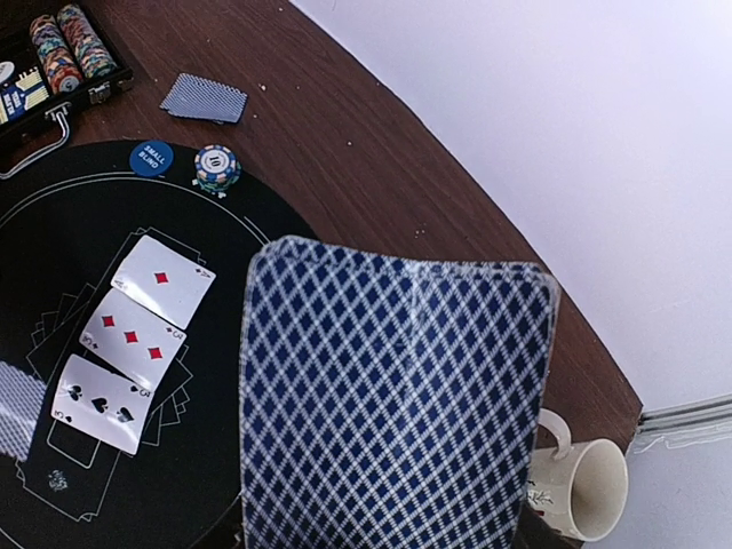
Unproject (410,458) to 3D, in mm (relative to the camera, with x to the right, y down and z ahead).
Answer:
(7, 32, 61)

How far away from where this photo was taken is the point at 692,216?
350 mm

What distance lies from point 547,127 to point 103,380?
0.548 meters

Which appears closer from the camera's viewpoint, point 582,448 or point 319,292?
point 319,292

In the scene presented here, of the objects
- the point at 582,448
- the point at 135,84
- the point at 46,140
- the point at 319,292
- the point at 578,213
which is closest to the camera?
the point at 319,292

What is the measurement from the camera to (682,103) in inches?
11.75

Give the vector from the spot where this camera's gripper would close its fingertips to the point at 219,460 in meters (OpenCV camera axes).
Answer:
(-0.130, 0.105, 0.192)

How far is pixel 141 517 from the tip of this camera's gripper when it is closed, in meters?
0.283

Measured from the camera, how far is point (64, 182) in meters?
0.308

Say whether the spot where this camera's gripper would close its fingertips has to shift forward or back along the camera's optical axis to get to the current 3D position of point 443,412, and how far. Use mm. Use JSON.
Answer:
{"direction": "back", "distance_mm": 30}

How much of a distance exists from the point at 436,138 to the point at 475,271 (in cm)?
51.9

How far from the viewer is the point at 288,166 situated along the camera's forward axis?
1.387ft

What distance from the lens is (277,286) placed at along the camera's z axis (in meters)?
0.063

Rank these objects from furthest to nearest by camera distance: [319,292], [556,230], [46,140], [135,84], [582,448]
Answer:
[556,230] → [135,84] → [46,140] → [582,448] → [319,292]

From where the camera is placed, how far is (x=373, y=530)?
60mm

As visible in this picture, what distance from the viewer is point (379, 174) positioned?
469 millimetres

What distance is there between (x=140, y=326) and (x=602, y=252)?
54.5 cm

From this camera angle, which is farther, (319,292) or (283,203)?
(283,203)

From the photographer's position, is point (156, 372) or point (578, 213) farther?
point (578, 213)

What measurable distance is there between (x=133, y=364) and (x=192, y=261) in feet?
0.365

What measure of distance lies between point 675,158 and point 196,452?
0.569 m

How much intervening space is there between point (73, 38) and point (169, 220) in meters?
0.302

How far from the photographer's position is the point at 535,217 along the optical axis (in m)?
0.510

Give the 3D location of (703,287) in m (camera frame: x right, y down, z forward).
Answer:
(0.432, 0.021, 0.374)

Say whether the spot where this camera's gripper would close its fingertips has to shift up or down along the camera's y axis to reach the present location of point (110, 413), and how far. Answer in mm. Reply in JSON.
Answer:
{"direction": "down", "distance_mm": 62}

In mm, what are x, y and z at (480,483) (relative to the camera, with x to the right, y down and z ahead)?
(19, 37, 60)

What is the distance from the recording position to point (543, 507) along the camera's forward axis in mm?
264
